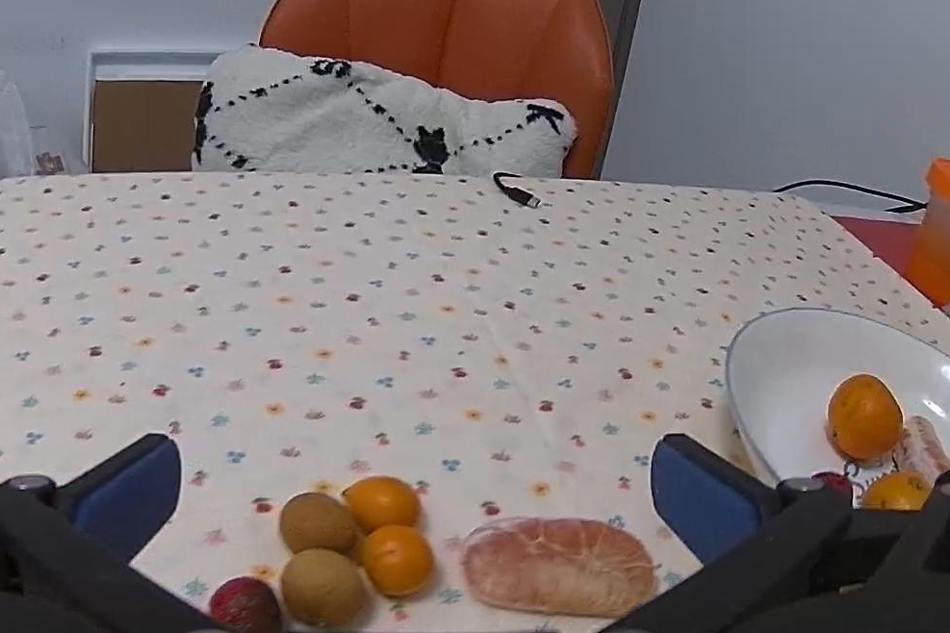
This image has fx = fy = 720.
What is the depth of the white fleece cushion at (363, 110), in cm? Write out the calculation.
Physical size ≈ 47.1 cm
Edge pixels: (198, 107), (570, 115)
Apparent size = √((570 − 198)² + (115 − 107)²) = 372 px
Distance = focal length × physical size / apparent size = 720 × 47.1 / 372 = 91.2 cm
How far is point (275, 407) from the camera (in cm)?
31.2
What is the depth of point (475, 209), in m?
0.518
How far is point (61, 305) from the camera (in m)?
0.349
